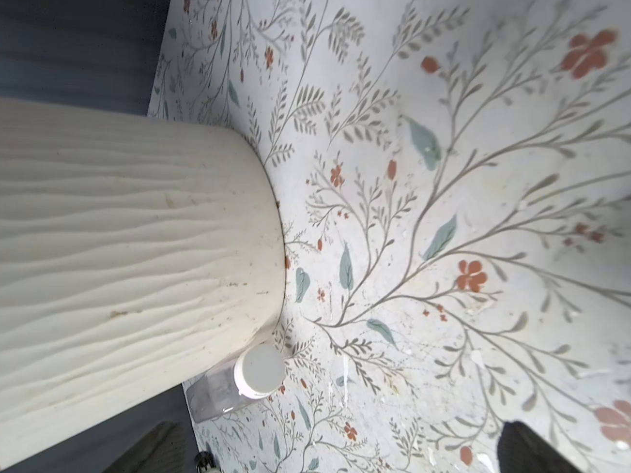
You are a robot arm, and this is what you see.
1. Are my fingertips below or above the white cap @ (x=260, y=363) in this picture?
Below.
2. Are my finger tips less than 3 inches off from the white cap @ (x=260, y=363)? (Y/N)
N.
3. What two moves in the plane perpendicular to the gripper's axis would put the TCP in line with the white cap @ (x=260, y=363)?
2.6 inches left; 4.4 inches down.
